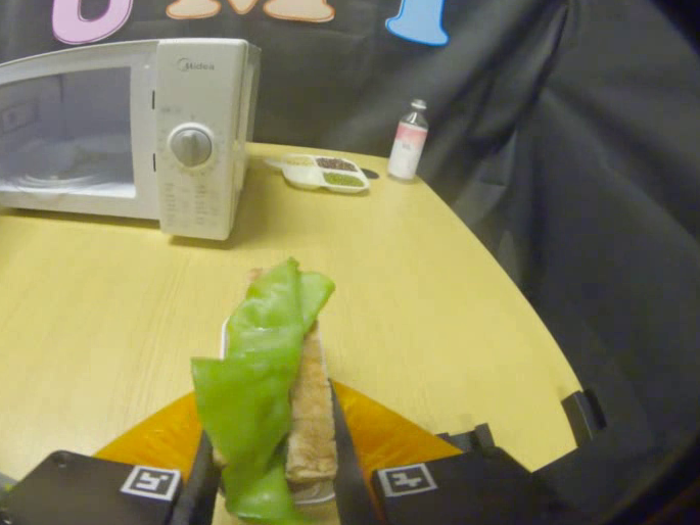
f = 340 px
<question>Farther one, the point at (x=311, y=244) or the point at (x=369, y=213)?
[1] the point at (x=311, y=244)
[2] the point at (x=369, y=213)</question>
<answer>[2] the point at (x=369, y=213)</answer>
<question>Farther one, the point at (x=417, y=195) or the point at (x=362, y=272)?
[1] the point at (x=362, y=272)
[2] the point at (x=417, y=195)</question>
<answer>[2] the point at (x=417, y=195)</answer>
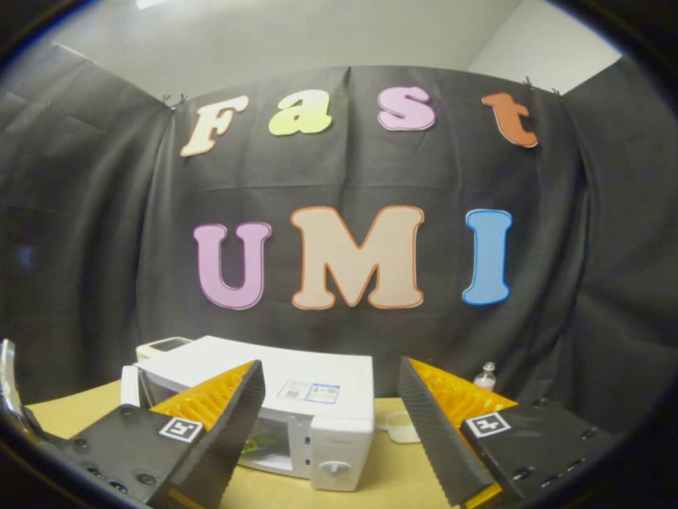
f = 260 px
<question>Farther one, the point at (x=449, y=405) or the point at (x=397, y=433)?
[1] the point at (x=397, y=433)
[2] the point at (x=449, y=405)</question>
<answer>[1] the point at (x=397, y=433)</answer>
